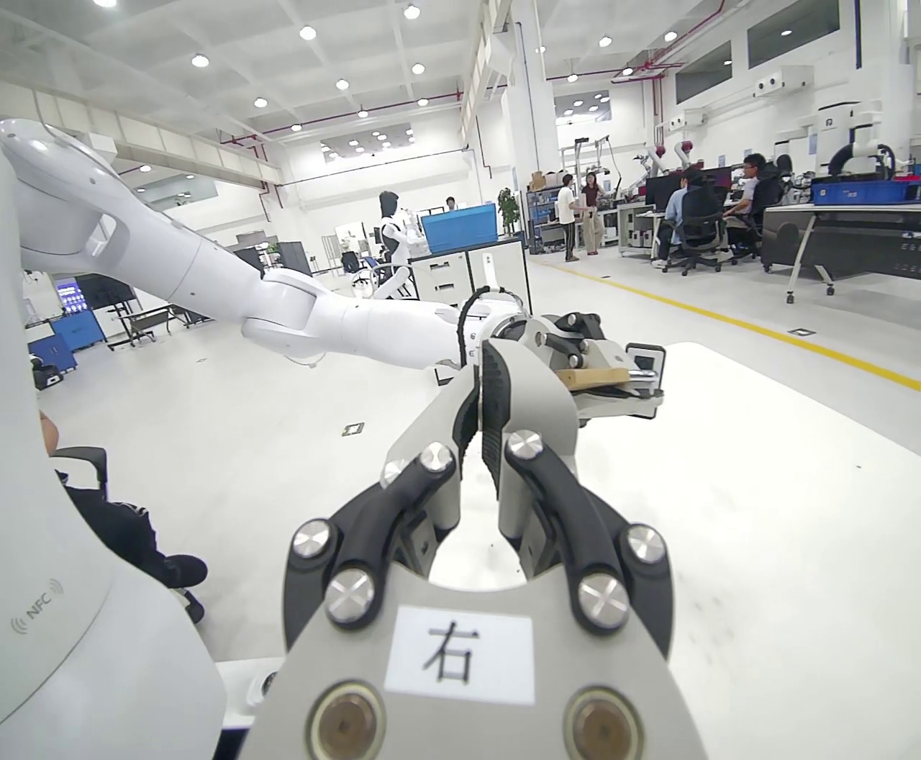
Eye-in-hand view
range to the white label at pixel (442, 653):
5 centimeters
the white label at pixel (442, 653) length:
2 centimeters
